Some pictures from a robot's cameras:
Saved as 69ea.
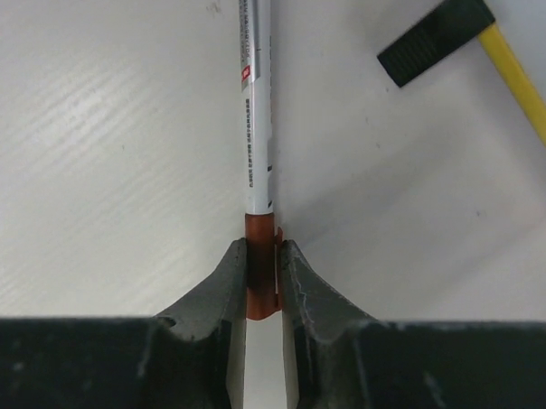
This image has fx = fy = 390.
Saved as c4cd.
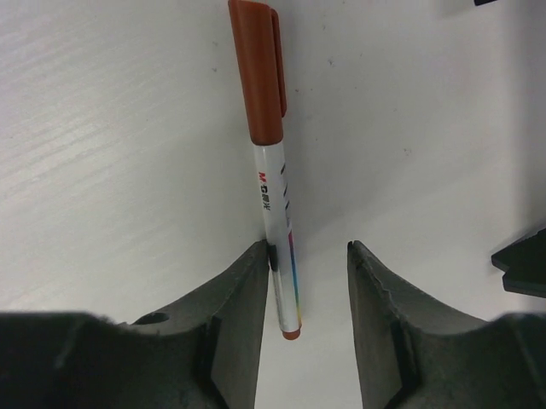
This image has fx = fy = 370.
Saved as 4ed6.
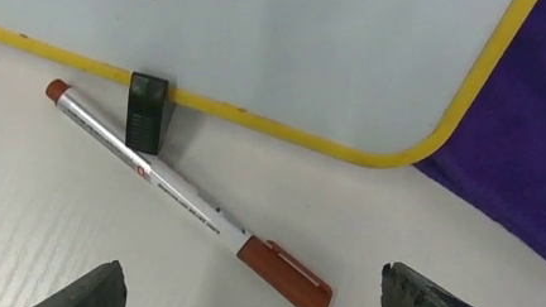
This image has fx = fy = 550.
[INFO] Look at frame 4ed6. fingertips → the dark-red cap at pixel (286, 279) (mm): 62
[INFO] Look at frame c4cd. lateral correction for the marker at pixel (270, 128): left
